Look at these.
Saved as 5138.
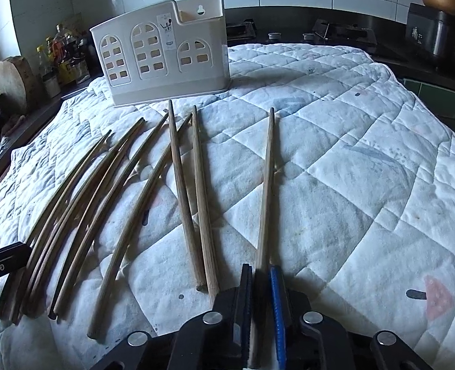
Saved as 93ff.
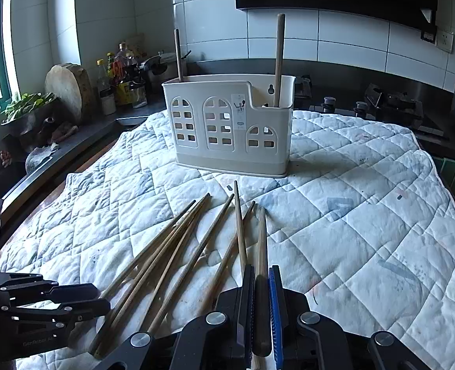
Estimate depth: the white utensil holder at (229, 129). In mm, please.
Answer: 345
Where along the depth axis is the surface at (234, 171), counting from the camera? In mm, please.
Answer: 380
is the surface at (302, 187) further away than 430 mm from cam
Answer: no
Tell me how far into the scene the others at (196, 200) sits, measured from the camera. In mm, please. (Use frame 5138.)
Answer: 170
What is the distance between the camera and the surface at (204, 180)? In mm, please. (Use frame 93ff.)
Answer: 371
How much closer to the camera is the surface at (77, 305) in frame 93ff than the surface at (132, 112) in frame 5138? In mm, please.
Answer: 157
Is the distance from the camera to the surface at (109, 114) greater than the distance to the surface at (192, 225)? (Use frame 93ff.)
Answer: yes
